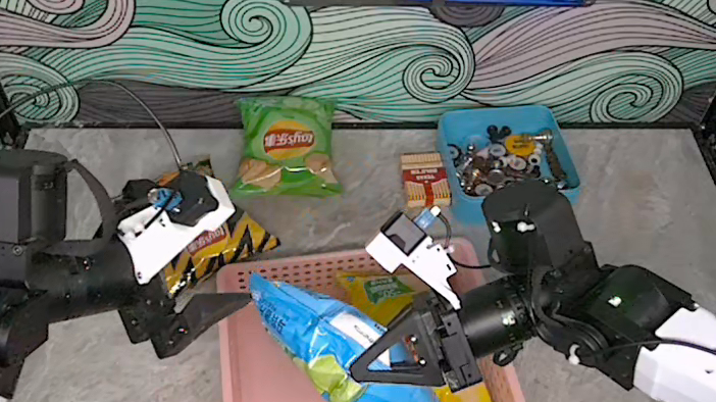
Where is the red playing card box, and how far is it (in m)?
(426, 185), 1.135 m
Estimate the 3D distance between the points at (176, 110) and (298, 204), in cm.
27.8
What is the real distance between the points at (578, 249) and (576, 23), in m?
0.64
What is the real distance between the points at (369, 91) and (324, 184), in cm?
21.2
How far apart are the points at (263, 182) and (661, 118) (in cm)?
69.9
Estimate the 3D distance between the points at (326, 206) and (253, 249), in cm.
16.0
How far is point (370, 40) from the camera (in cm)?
114.7
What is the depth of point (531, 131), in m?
1.22
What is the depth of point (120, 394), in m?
0.94
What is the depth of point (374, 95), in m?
1.23
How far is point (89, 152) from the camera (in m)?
1.20
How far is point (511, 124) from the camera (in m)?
1.22
